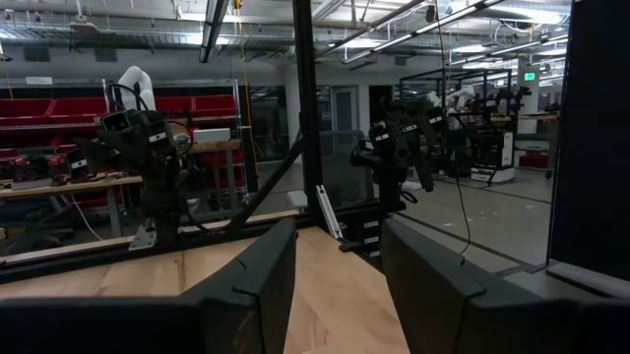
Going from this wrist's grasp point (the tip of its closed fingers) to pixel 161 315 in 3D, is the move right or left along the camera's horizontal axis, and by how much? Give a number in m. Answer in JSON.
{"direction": "left", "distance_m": 0.027}

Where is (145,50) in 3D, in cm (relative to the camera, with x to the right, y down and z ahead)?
(-251.2, -189.4, 461.3)

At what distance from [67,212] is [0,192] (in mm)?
1323

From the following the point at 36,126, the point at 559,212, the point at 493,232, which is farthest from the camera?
the point at 36,126

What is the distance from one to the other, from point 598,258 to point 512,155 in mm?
3015

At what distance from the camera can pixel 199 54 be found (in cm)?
485.2

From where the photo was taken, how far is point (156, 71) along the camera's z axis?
15.144 feet

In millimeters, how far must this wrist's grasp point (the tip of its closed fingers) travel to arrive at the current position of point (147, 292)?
561

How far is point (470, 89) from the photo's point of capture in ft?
15.76

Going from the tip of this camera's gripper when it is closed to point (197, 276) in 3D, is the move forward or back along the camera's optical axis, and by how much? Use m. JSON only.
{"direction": "forward", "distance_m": 0.489}

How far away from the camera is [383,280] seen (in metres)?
0.54

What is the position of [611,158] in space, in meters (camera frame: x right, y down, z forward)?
(1.716, -0.124, 1.836)

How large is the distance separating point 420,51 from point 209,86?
3.40 m

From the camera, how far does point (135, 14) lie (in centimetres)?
397.8

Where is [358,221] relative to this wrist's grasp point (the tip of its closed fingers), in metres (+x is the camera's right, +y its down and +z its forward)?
(0.104, 0.095, 0.767)

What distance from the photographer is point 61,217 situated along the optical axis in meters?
3.41

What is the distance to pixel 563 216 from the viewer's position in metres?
2.15

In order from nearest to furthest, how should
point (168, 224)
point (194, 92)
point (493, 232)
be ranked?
point (168, 224) < point (493, 232) < point (194, 92)

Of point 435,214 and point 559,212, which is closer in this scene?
point 559,212

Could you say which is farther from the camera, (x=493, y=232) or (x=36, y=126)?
(x=36, y=126)

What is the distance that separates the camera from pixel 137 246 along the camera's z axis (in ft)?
2.35

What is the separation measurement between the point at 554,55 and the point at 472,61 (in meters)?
1.23

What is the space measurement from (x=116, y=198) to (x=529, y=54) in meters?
6.05

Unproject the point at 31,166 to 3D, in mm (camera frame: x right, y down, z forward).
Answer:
(-2259, -107, 2496)

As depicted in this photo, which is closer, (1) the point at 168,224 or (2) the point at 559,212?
(1) the point at 168,224

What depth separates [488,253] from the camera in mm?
2539

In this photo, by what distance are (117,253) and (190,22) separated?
177.88 inches
